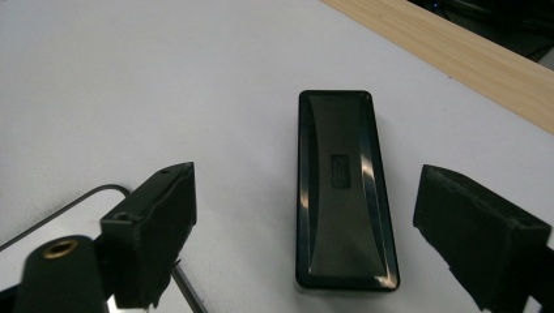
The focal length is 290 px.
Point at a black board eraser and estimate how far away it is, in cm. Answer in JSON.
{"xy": [345, 240], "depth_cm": 14.3}
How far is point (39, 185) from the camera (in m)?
0.20
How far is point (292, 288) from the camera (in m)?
0.16
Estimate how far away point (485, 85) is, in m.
0.23
